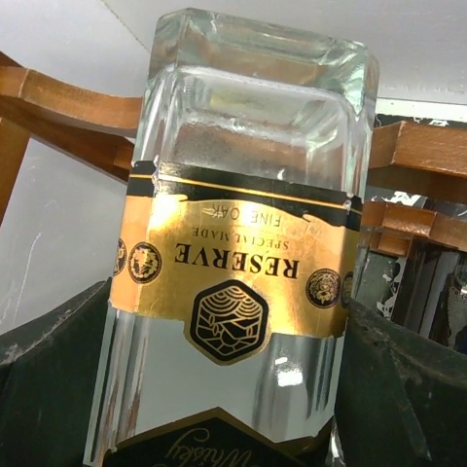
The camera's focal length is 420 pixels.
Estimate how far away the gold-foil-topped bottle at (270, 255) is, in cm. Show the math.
Actual span ≈ 5.9 cm
Endpoints: (121, 233), (353, 268)
Span in pixels = √((353 - 121)² + (268 - 233)²) = 235 px
Distance = focal length · actual span / span in pixels = 420 · 5.9 / 235 = 10.5 cm
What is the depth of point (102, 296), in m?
0.128
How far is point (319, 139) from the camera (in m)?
0.107
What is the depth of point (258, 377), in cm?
10.0
